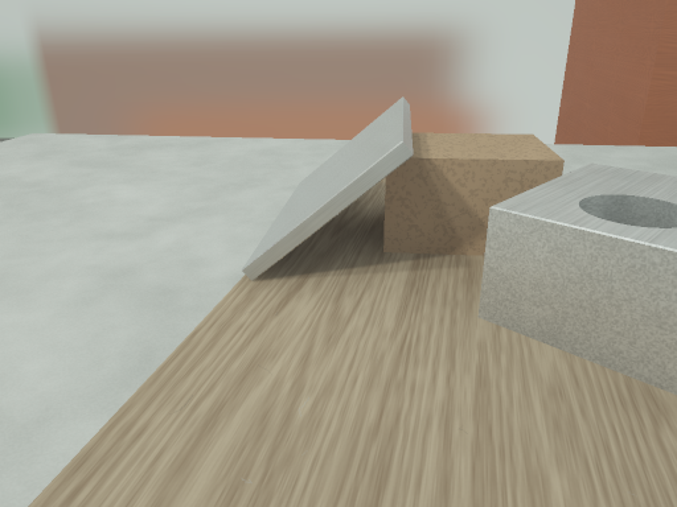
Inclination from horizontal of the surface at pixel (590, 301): 90°
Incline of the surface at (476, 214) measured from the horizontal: 90°
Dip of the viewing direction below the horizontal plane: 23°
